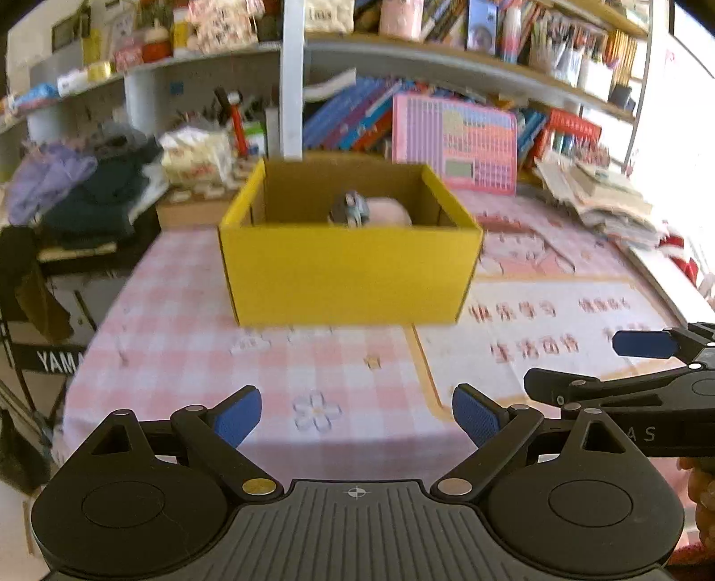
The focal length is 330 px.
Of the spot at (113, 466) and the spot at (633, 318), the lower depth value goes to the spot at (113, 466).
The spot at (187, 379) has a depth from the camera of 28.1 cm.
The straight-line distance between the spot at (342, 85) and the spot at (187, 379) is 63.7 cm.
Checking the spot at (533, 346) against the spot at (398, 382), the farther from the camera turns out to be the spot at (533, 346).
